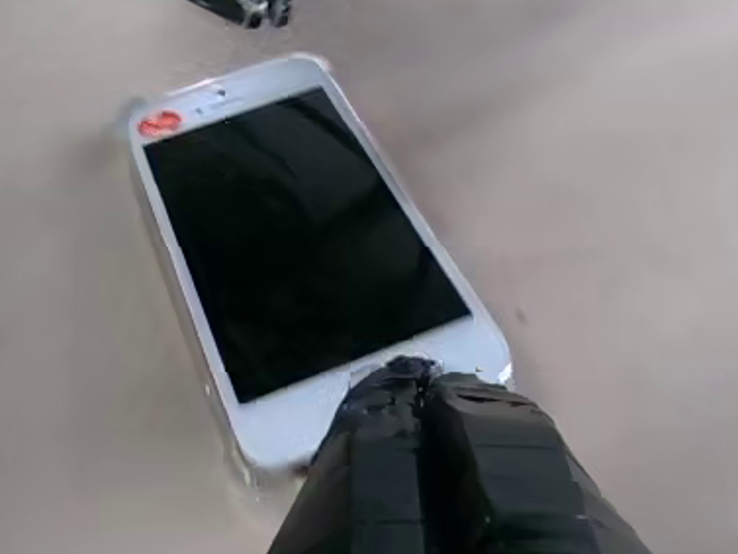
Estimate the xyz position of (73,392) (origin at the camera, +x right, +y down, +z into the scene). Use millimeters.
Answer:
(-62, 24, 158)

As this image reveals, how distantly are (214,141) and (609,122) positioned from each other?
0.098 metres

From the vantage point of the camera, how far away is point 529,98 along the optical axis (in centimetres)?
20.0

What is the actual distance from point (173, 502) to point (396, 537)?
9.3cm

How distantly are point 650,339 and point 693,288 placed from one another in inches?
0.68

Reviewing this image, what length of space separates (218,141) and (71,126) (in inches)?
1.67

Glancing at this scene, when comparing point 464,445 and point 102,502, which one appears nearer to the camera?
point 464,445

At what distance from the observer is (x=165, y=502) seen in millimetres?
143

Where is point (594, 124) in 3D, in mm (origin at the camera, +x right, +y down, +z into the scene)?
(55, -37, 195)

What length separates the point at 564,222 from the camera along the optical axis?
0.177m

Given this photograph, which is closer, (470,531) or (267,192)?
(470,531)

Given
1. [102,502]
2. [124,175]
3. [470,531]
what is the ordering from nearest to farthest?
[470,531] < [102,502] < [124,175]

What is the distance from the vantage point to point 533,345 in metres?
0.158

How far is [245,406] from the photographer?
0.495 ft

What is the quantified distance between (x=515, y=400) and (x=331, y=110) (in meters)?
0.134

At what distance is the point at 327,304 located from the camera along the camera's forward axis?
6.55 inches

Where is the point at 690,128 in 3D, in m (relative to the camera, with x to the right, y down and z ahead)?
(0.078, -0.036, 0.195)

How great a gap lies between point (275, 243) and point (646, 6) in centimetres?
12.7

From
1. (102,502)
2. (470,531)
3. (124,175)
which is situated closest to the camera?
(470,531)

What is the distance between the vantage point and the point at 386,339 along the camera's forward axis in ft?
0.528

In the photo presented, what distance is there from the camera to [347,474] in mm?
68

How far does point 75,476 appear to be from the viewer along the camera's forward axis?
0.146 m
